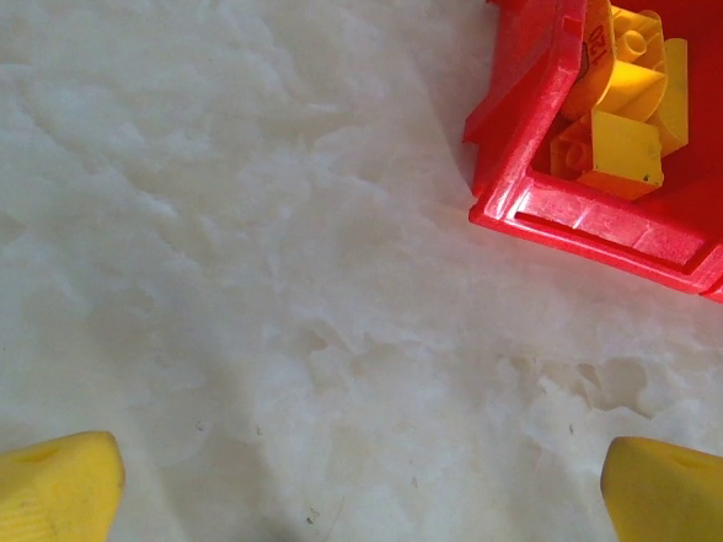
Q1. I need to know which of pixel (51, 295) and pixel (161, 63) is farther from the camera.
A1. pixel (161, 63)

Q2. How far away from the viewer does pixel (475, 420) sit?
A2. ~20.7 cm

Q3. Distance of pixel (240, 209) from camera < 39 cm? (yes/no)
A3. yes

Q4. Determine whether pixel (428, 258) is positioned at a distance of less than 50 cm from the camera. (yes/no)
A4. yes

